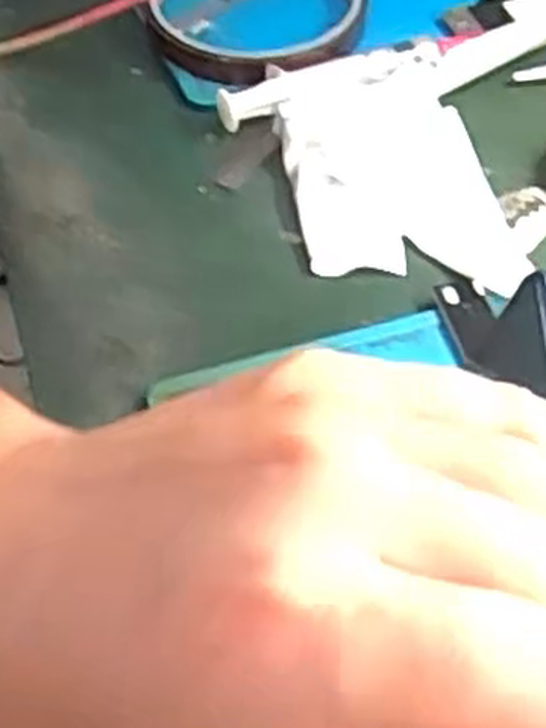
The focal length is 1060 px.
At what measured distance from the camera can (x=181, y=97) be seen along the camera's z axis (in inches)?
15.81

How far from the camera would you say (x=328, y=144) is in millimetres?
370

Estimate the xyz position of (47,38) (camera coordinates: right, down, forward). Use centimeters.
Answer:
(-8.3, -12.0, 40.0)

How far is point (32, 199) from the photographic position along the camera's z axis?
36.4cm

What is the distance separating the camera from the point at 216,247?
1.161 feet

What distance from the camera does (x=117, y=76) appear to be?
408 mm

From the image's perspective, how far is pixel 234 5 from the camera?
1.425 feet

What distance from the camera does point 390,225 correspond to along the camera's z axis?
1.159 feet

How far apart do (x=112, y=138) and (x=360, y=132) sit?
8.8 centimetres

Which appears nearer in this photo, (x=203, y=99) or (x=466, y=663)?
(x=466, y=663)

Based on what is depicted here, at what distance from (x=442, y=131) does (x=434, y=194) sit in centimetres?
3.4

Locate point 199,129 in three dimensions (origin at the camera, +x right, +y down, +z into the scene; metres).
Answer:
(-0.026, -0.085, 0.389)

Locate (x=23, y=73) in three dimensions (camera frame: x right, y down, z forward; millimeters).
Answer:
(-93, -109, 408)

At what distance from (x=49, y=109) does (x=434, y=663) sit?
1.010 feet

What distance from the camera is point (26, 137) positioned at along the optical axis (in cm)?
38.2

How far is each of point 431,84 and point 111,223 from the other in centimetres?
12.9

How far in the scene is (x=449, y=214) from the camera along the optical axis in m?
0.359

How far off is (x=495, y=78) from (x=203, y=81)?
109mm

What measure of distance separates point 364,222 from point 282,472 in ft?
0.703

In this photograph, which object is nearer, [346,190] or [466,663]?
[466,663]
